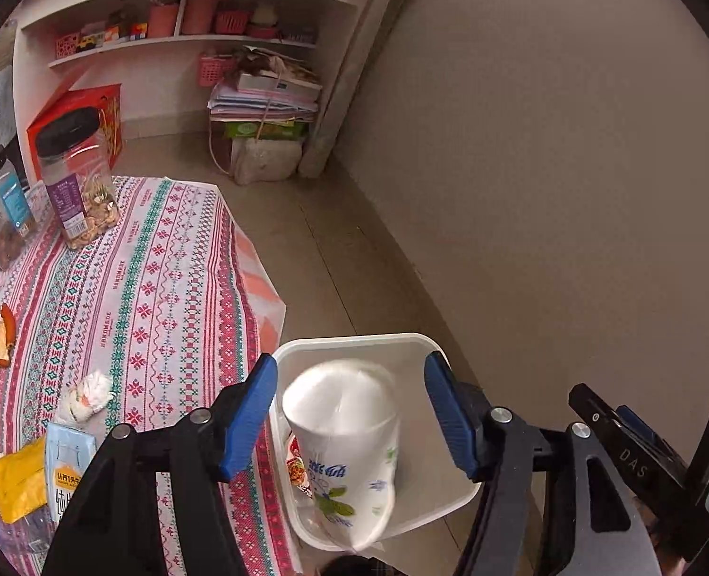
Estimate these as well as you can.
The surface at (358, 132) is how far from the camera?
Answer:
Around 834 mm.
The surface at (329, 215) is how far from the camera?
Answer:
Around 874 mm.
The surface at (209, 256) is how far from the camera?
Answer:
Around 333 mm.
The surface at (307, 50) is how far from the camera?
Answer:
Around 759 mm.
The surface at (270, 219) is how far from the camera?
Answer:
Around 784 mm.
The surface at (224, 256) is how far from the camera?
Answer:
Around 367 mm.
